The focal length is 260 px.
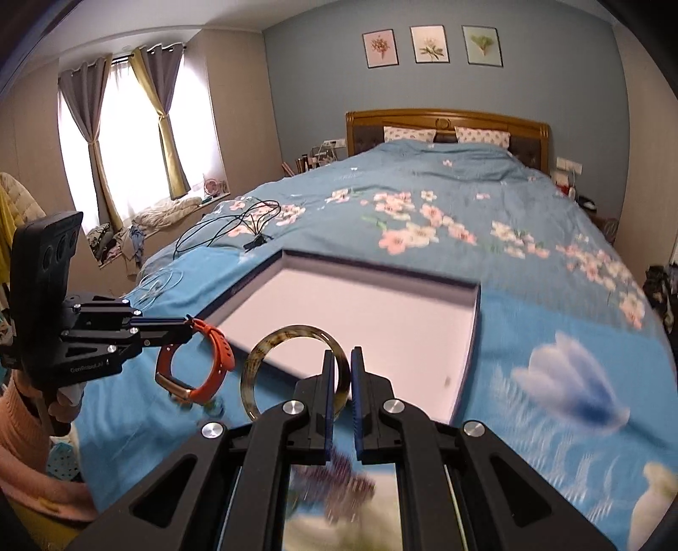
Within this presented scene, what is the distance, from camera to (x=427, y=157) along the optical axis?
1509mm

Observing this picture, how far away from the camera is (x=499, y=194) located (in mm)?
932

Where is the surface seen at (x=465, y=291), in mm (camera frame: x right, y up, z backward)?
(150, 3, -290)

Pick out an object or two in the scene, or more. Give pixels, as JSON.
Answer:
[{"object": "mottled olive bangle", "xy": [254, 369]}, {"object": "band", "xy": [215, 371]}]

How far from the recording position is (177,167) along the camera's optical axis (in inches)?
76.86

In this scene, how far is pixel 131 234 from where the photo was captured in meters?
1.557

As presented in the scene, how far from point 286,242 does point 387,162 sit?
1.192 metres

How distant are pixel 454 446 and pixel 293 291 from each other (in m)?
0.317

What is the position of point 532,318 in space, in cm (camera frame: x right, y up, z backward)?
(23.2, -3.0, -25.2)

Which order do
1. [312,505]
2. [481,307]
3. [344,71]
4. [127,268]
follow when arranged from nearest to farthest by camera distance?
1. [312,505]
2. [481,307]
3. [127,268]
4. [344,71]

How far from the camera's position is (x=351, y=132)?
6.937 feet

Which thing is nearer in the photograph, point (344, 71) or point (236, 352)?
point (236, 352)

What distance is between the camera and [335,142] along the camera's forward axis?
7.596ft

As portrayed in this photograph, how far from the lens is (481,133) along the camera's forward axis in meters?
1.445

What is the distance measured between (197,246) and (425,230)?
2.474 feet

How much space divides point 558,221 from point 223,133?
2.683m

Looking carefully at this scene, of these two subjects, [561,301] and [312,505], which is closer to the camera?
[312,505]

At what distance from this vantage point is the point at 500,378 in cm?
20.6
